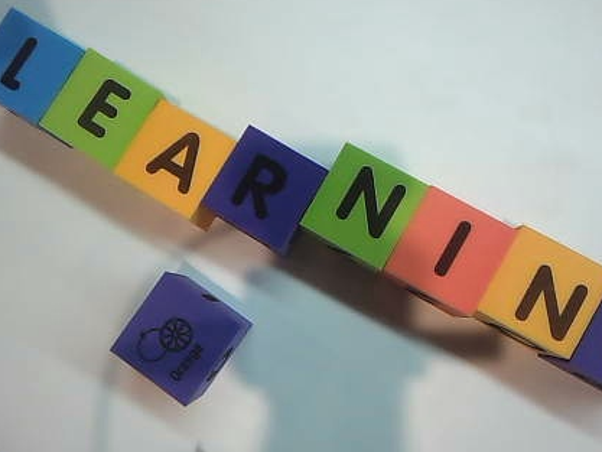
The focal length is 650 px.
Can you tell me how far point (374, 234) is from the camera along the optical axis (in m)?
0.346

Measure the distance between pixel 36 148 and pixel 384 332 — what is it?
0.247 m

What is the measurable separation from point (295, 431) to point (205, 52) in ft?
0.788

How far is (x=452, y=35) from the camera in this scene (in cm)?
41.2

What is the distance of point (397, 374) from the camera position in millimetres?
388

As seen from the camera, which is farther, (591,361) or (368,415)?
(368,415)

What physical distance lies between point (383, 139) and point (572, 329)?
0.153 m

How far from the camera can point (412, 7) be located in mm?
415

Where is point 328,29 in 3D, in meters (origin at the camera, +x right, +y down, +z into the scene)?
(0.017, -0.123, 0.416)

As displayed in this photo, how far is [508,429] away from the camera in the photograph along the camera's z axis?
1.252 feet

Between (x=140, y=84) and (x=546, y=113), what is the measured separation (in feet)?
0.785

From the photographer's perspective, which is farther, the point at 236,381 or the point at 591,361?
the point at 236,381

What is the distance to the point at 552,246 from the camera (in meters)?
0.341

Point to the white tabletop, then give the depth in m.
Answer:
(559, 41), 0.408 m

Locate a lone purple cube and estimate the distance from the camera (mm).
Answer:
(181,338), 346 mm

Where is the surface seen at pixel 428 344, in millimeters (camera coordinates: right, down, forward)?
(75, 70, 390)

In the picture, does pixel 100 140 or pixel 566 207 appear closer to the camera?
pixel 100 140

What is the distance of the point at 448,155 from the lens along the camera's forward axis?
40.3 cm

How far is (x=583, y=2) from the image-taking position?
410mm
